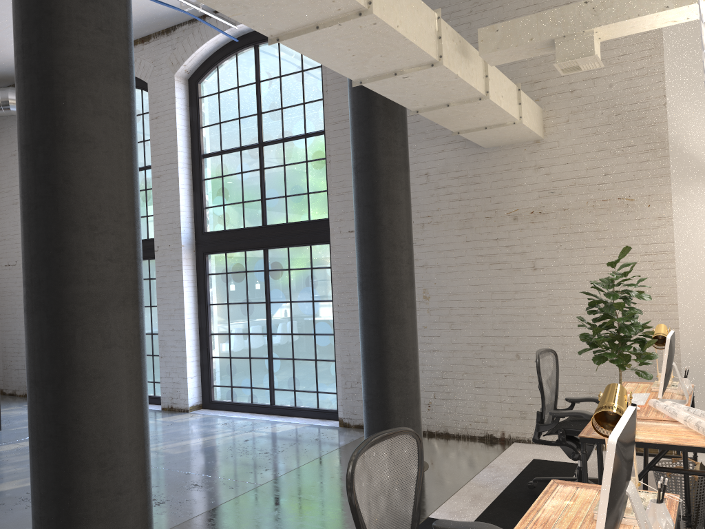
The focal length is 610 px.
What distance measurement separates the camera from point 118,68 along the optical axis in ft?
9.32

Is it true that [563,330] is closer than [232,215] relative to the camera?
Yes

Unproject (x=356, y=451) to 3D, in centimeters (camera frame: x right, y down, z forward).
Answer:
(2, 64, 222)

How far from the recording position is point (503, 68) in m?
6.18

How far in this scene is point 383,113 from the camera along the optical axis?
5.34m

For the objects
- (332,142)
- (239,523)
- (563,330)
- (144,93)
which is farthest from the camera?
(144,93)

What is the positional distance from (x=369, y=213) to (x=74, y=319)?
10.2 feet

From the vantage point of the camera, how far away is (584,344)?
5.81 meters

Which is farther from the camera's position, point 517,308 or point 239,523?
point 517,308

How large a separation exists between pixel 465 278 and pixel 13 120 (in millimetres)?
8668

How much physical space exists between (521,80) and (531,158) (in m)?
0.79

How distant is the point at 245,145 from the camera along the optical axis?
8341 millimetres

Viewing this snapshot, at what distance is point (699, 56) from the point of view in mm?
5297

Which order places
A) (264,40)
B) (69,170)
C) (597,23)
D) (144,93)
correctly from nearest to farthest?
1. (69,170)
2. (597,23)
3. (264,40)
4. (144,93)

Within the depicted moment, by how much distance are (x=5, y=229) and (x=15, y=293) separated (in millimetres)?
1169

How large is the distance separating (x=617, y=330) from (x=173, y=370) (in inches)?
259

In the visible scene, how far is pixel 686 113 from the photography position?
5350 millimetres

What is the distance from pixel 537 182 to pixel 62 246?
182 inches

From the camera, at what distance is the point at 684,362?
538cm

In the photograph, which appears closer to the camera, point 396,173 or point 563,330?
point 396,173

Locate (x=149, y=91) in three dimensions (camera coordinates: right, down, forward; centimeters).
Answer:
(-295, -265, 886)

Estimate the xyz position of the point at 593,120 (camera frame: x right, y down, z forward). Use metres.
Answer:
(2.27, -1.44, 5.75)

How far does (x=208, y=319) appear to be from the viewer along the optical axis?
341 inches
